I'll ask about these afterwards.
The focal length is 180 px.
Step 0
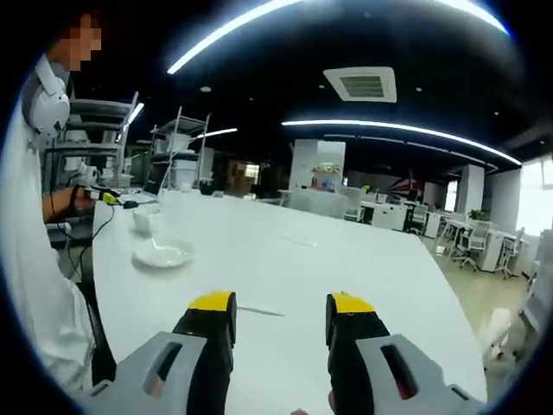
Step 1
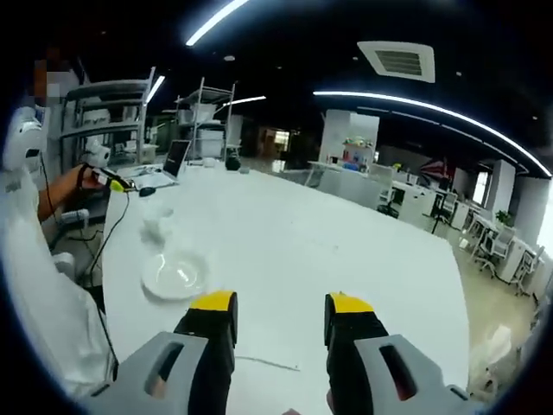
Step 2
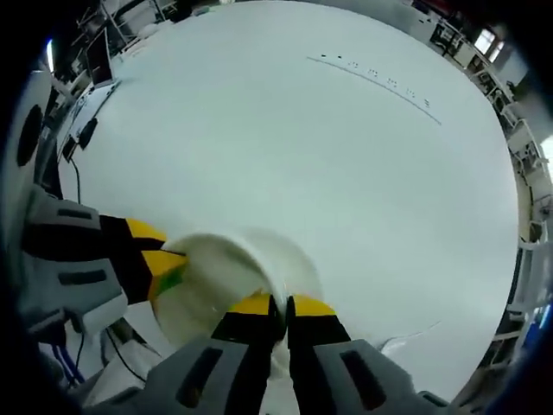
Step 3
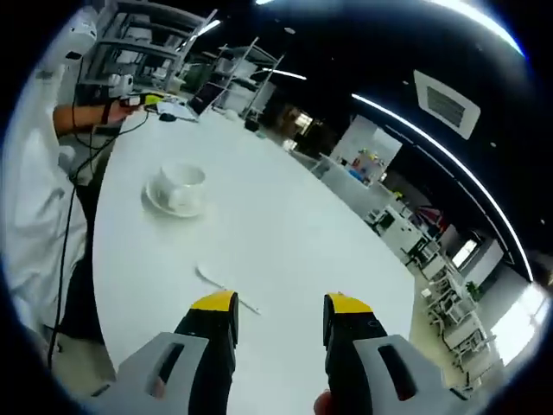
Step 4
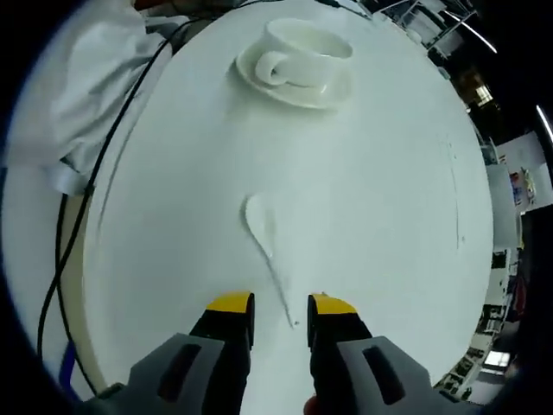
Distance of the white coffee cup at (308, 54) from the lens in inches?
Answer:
Estimated at 4.7 in.
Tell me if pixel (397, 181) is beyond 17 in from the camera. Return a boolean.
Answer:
false
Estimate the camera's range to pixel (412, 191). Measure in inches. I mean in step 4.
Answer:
Estimated at 8.5 in.
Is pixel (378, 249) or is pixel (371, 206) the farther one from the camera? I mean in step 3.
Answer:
Pixel (371, 206) lies farther out.
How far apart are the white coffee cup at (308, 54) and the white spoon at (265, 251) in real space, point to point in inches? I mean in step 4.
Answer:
Roughly 7.3 in.
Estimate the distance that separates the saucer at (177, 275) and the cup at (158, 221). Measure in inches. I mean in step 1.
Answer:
Best guess: 6.6 in.
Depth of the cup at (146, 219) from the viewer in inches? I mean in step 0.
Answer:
Depth: 17.0 in.
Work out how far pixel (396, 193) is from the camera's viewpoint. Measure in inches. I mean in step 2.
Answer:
Its depth is about 8.0 in.
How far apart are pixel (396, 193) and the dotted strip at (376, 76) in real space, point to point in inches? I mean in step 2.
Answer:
About 9.9 in.
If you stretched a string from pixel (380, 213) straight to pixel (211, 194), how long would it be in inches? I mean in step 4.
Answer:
Just about 7.3 in.
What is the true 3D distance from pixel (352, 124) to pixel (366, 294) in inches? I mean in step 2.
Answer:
approx 8.9 in
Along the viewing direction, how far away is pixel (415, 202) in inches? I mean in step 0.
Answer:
Looks like 107.1 in.
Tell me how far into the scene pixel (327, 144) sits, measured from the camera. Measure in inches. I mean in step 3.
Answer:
Close to 218.1 in.
